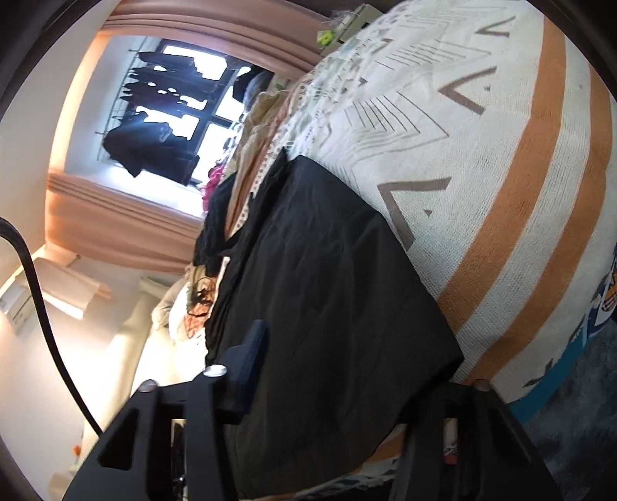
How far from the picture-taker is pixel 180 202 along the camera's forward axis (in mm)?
1765

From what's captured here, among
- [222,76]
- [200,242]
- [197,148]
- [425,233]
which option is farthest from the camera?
[197,148]

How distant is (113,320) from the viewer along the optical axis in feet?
4.389

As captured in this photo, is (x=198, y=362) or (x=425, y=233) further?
(x=198, y=362)

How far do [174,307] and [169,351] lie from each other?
0.309 m

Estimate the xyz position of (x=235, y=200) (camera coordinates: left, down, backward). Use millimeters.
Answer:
(347, -294, -1025)

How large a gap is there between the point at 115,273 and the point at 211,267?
1446 mm

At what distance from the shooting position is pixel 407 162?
12.8cm

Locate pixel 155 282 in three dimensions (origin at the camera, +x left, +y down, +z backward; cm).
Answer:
(135.8, 15.3, -175.3)

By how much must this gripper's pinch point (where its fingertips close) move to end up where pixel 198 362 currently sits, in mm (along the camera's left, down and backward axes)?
(566, 453, -899)

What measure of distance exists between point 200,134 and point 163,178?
702 millimetres

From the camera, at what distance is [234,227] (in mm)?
992

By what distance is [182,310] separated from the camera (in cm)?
121.9

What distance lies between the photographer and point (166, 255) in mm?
1715

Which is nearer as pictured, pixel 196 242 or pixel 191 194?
pixel 196 242

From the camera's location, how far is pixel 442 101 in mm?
105

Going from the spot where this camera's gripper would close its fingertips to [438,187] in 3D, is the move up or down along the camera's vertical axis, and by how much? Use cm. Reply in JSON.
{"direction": "up", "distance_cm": 7.5}

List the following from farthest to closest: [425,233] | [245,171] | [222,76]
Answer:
[222,76] → [245,171] → [425,233]

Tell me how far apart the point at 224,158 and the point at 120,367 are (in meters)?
1.826

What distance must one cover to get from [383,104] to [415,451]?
0.767 feet

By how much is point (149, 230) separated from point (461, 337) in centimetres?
201.9

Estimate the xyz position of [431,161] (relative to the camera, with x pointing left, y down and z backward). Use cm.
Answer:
(-6.6, -5.7, -10.9)

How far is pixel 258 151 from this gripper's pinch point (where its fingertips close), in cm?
104.1

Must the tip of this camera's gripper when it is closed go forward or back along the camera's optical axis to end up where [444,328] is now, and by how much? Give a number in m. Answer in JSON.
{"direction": "back", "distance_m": 0.051}

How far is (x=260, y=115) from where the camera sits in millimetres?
1097

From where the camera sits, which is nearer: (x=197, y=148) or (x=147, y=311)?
(x=147, y=311)

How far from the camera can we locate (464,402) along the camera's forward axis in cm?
6.0
